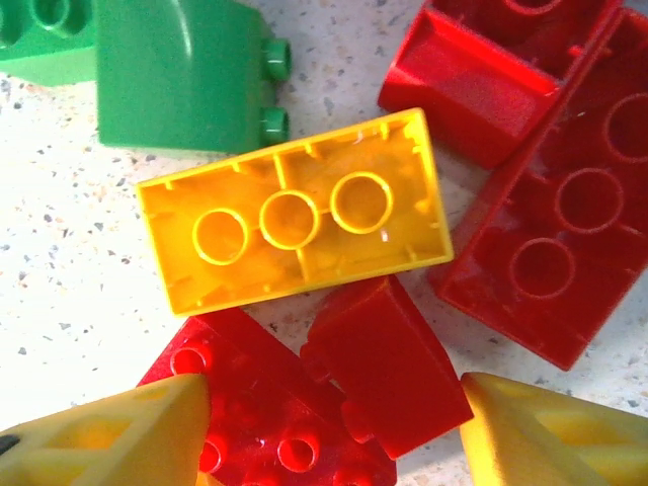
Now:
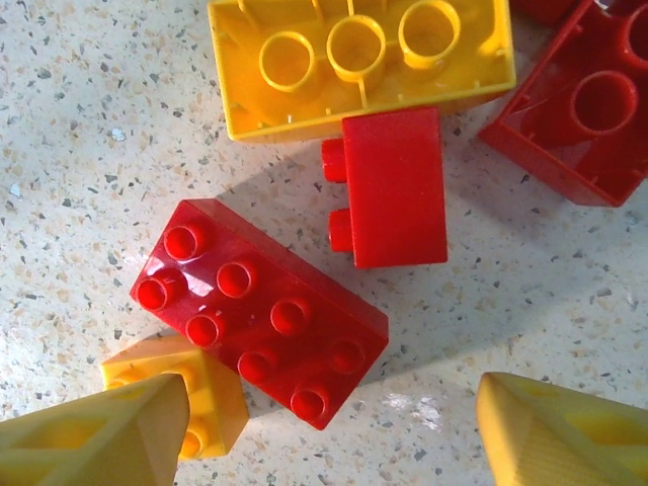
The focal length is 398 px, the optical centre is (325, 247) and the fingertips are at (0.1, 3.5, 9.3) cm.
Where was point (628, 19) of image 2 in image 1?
[558, 187]
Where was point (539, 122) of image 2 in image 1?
[484, 278]
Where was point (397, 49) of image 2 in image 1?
[331, 216]
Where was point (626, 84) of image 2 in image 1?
[561, 250]
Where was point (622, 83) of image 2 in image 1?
[557, 249]
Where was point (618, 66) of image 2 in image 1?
[553, 229]
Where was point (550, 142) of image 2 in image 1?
[497, 298]
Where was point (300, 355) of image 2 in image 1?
out of view
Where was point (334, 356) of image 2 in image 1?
out of view
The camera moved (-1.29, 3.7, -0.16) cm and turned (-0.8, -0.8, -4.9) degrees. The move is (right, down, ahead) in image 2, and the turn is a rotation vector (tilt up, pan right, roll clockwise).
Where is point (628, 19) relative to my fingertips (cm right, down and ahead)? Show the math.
Match in image 1: (558, 187)
Lens distortion: small
Corrected for the turn = (558, 187) rotated by (0.8, 0.8, 4.9) degrees = (571, 201)
Disparity in y = 201 - 19 = 182 px
Pixels from centre = 201 - 247 = -46 px
Depth = (focal length * move down - pixels from centre * move ahead) / disparity = (398 * 3.7 - (-46) * (-0.16)) / 182 = (1472.6 - 7.36) / 182 = 1465.24 / 182 = 8.1 cm
Right of the camera = (x - centre x) * depth / focal length = (628 - 325) * 8.1 / 398 = 6.2 cm
Down from the camera = (y - centre y) * depth / focal length = (19 - 247) * 8.1 / 398 = -4.6 cm
From the fingertips = (right, down, depth) - fingertips = (6.2, -4.6, 8.1) - (0.1, 3.5, 9.3) = (6.1, -8.1, -1.2) cm
Is that point where the fingertips would close? no
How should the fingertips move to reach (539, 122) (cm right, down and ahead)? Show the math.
Match in image 1: (484, 278)
Lens distortion: small
Corrected for the turn = (484, 278) rotated by (0.8, 0.8, 4.9) degrees = (487, 286)
Disparity in y = 286 - 122 = 164 px
Pixels from centre = 286 - 247 = 39 px
Depth = (focal length * move down - pixels from centre * move ahead) / disparity = (398 * 3.7 - 39 * (-0.16)) / 164 = (1472.6 - (-6.24)) / 164 = 1478.84 / 164 = 9.0 cm
Right of the camera = (x - centre x) * depth / focal length = (539 - 325) * 9.0 / 398 = 4.8 cm
Down from the camera = (y - centre y) * depth / focal length = (122 - 247) * 9.0 / 398 = -2.8 cm
From the fingertips = (right, down, depth) - fingertips = (4.8, -2.8, 9.0) - (0.1, 3.5, 9.3) = (4.7, -6.3, -0.3) cm
Is that point where the fingertips would close? no
